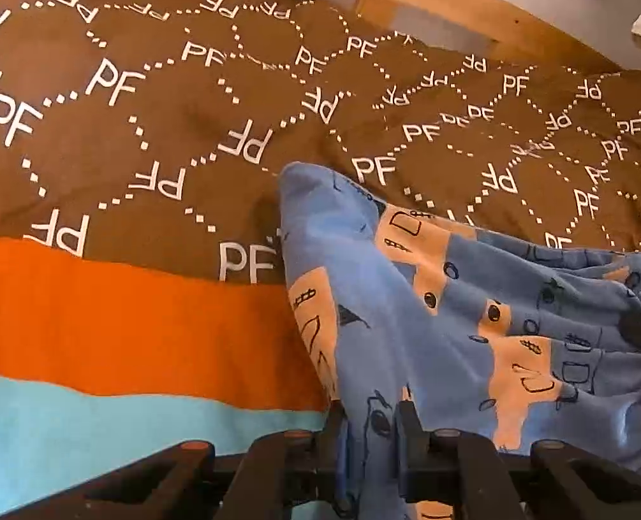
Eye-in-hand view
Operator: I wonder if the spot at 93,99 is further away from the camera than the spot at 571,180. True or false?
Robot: False
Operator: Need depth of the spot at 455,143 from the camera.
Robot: The depth at the spot at 455,143 is 14.8 inches.
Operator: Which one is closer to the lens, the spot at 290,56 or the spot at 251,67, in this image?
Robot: Weighing the spot at 290,56 against the spot at 251,67 for camera distance, the nearer is the spot at 251,67.
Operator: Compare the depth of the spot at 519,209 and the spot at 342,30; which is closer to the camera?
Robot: Of the two, the spot at 519,209 and the spot at 342,30, the one nearest the camera is the spot at 519,209.
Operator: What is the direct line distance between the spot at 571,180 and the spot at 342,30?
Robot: The actual distance between the spot at 571,180 and the spot at 342,30 is close to 10.9 inches.
